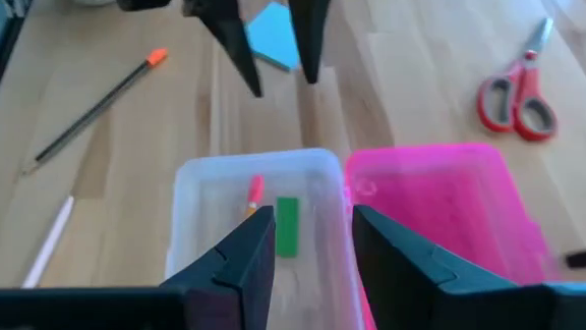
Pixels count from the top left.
Operator: Is it the case that the surface at (319,157) lies farther from the camera than the surface at (348,104)? (Y/N)
Robot: N
Operator: Could you figure out which of the surface at (47,301) and the surface at (451,151) is farther away?
Robot: the surface at (451,151)
Operator: Find the distance between the surface at (557,189) and the camera.
Robot: 298mm
Operator: i need the depth for the surface at (546,167)
Robot: 308mm
Operator: What distance separates the surface at (451,151) from the surface at (546,167)?
Robot: 93mm
Operator: How far apart, point to point, are the surface at (319,157) and the surface at (557,189)?
Robot: 217mm
